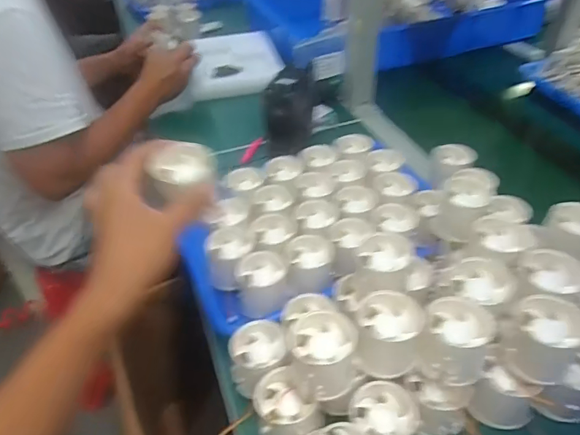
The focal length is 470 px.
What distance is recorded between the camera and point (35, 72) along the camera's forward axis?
69.4 cm

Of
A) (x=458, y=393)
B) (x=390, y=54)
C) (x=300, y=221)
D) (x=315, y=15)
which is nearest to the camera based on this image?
(x=458, y=393)

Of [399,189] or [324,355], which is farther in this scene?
[399,189]

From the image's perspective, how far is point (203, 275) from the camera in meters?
0.524

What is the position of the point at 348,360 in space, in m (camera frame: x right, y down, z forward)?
(0.049, 0.119, 0.389)

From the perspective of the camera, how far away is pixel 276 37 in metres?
1.038

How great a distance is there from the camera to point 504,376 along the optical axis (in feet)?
1.316

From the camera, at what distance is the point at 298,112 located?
710 mm

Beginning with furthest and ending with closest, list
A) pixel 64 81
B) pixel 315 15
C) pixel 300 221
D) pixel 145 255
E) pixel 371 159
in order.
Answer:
pixel 315 15
pixel 64 81
pixel 371 159
pixel 300 221
pixel 145 255

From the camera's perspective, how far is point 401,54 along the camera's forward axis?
0.958 meters

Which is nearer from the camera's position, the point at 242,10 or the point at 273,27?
the point at 273,27

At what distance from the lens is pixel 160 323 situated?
3.758 feet

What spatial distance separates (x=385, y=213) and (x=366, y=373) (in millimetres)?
219

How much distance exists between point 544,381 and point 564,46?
78.4 centimetres

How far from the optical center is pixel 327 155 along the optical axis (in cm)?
65.8

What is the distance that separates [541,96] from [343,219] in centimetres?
56.0

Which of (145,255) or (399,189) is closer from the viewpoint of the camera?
(145,255)

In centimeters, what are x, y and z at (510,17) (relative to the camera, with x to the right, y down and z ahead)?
(46.8, -42.4, 98.4)

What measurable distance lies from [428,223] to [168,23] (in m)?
0.930

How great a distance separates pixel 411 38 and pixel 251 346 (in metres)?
0.765

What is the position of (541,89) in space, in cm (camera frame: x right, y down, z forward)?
(46.0, -23.4, 85.1)

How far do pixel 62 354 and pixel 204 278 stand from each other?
0.723ft

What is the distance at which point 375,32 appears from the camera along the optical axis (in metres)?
0.780
